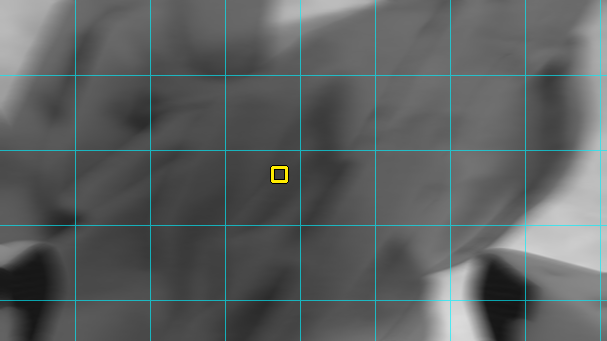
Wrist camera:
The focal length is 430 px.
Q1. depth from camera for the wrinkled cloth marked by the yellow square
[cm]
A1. The wrinkled cloth marked by the yellow square appears at a camera distance of 16.9 cm.

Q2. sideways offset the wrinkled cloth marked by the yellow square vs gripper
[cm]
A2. In the left-right direction, the wrinkled cloth marked by the yellow square is displaced from the claw by 0.6 cm to the right.

